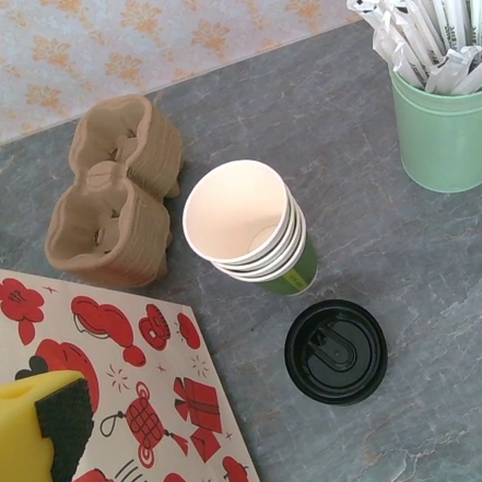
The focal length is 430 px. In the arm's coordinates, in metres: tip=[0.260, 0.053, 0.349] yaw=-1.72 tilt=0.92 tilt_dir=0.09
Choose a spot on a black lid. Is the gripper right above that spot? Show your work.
Black lid: pixel (336, 351)
Spot straight below the gripper: (408, 415)
Error right in the picture ≈ -0.057 m
Error up in the picture ≈ 0.053 m
Picture right, in the arm's axes = (cos(yaw), sin(yaw)) = (cos(-1.72), sin(-1.72)) = (-0.149, -0.989)
Picture up, in the arm's axes = (-sin(yaw), cos(yaw)) = (0.989, -0.149)
Move = error right · picture right + error up · picture up = -0.057 · (-0.149, -0.989) + 0.053 · (0.989, -0.149) = (0.061, 0.048) m
New position = tip + move = (0.260, 0.053) + (0.061, 0.048) = (0.321, 0.101) m
Length of the move = √(0.061² + 0.048²) = 0.078 m
Lined up (within 0.02 m)? 0.078 ≥ 0.02, so no
